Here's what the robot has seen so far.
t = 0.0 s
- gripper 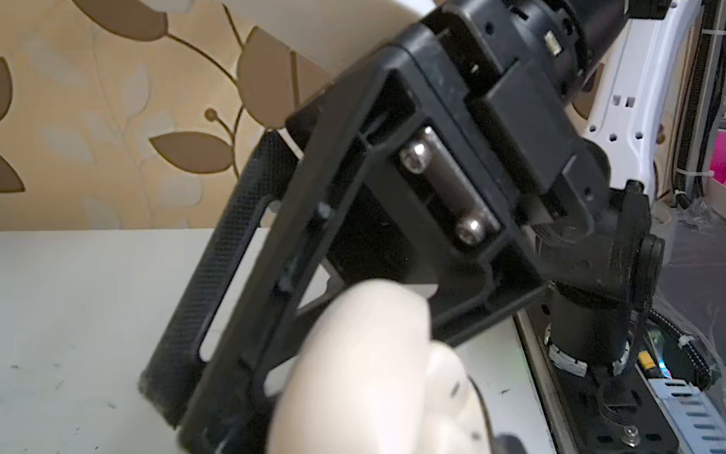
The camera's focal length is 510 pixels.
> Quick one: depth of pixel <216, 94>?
686 millimeters
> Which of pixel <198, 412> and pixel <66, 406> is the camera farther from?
Pixel <66, 406>
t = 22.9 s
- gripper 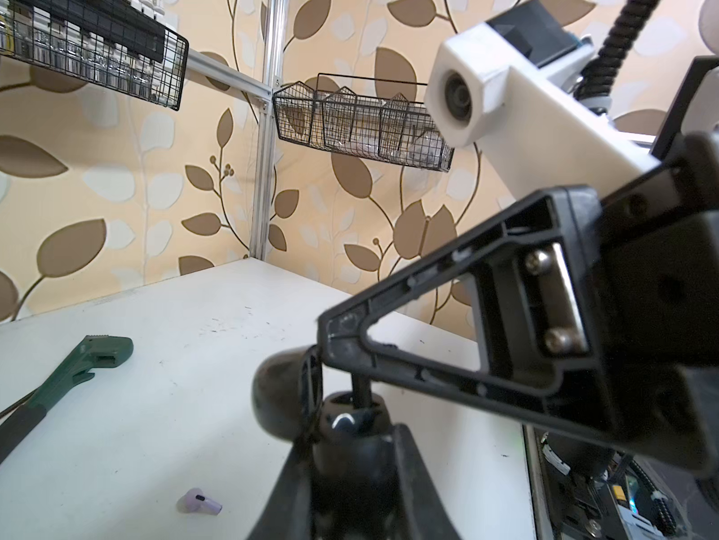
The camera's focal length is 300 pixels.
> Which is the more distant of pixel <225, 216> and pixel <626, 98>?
Pixel <225, 216>
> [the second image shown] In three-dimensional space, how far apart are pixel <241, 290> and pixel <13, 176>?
370 millimeters
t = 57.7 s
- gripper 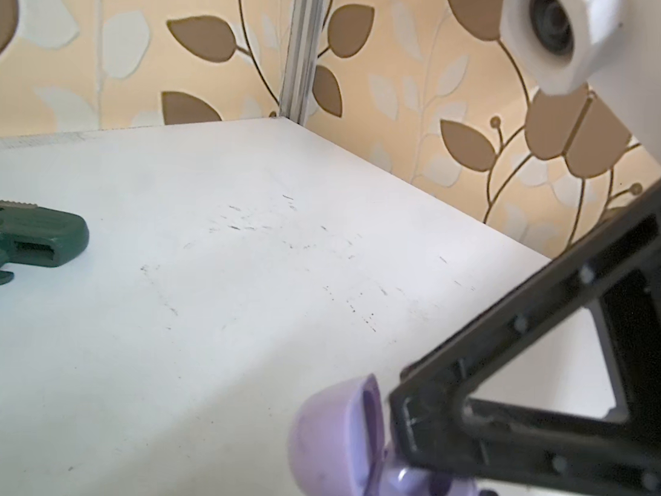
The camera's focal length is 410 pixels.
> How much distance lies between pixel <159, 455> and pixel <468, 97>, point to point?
597 millimeters
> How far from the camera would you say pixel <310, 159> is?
626 millimeters
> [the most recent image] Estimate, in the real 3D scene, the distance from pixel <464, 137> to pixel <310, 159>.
250 millimeters
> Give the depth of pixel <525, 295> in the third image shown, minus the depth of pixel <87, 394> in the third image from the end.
-375 millimeters
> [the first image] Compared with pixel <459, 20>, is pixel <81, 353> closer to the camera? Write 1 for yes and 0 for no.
0
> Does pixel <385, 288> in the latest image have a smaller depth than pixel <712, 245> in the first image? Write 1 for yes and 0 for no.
1
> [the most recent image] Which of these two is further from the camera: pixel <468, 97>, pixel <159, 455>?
Pixel <468, 97>
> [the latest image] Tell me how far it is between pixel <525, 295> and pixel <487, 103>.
621 millimeters
